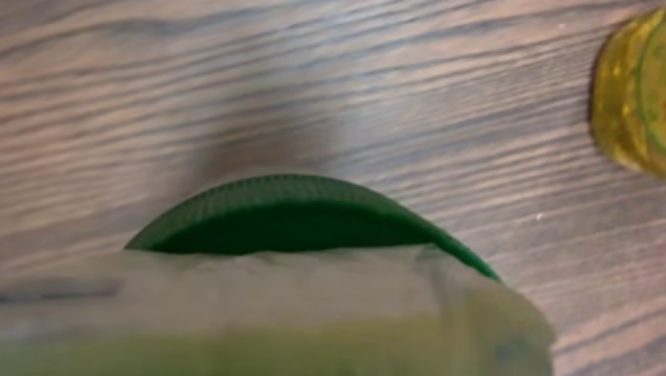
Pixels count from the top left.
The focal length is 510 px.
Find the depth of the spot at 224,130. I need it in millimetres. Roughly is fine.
194
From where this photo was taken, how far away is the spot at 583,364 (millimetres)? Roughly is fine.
220
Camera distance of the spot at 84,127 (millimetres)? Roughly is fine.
188
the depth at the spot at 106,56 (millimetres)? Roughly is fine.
186
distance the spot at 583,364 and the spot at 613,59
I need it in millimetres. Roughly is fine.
123
